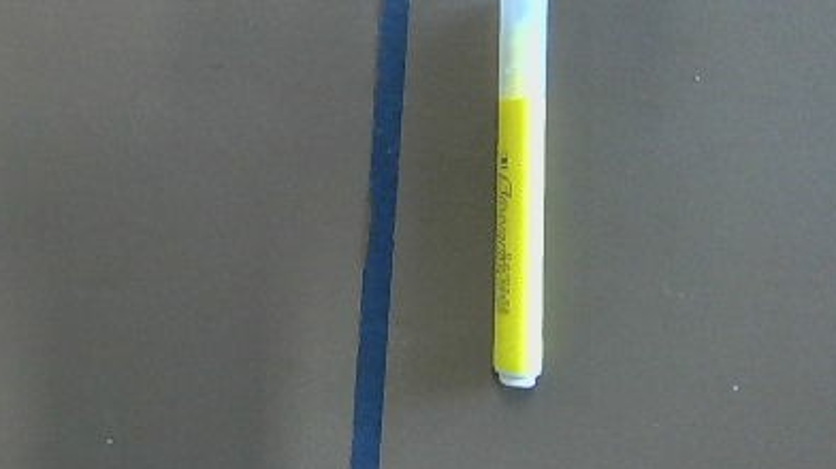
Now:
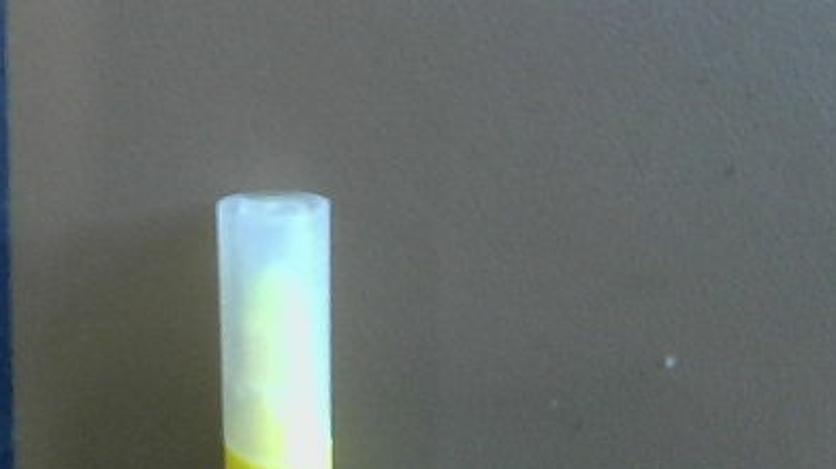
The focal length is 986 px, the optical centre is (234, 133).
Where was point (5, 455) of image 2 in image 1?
[400, 112]
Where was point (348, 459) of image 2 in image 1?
[554, 118]
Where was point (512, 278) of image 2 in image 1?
[629, 36]
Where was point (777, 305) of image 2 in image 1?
[751, 52]
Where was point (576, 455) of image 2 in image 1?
[660, 119]
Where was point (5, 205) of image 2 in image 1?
[408, 1]
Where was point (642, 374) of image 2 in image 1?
[690, 82]
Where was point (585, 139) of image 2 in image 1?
out of view
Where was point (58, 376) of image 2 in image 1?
[426, 76]
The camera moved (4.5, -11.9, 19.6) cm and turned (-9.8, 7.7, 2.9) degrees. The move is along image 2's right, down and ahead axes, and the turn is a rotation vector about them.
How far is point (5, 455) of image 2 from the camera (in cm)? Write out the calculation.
Match in image 1: (400, 112)
Lens distortion: small
With the camera's turn undone = (400, 112) rotated by (9.8, -7.7, -2.9) degrees = (262, -63)
Parallax in y = -63 - 455 = -518 px
Pixels from centre = -63 - 133 = -196 px
Depth = (focal length * move down - pixels from centre * move ahead) / parallax = (986 * (-11.9) - (-196) * 19.6) / (-518) = (-11733.4 - (-3841.6)) / (-518) = -7891.8 / (-518) = 15.2 cm
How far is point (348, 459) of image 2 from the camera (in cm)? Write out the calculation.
Match in image 1: (554, 118)
Lens distortion: small
With the camera's turn undone = (554, 118) rotated by (9.8, -7.7, -2.9) degrees = (412, -62)
Parallax in y = -62 - 459 = -521 px
Pixels from centre = -62 - 133 = -195 px
Depth = (focal length * move down - pixels from centre * move ahead) / parallax = (986 * (-11.9) - (-195) * 19.6) / (-521) = (-11733.4 - (-3822)) / (-521) = -7911.4 / (-521) = 15.2 cm
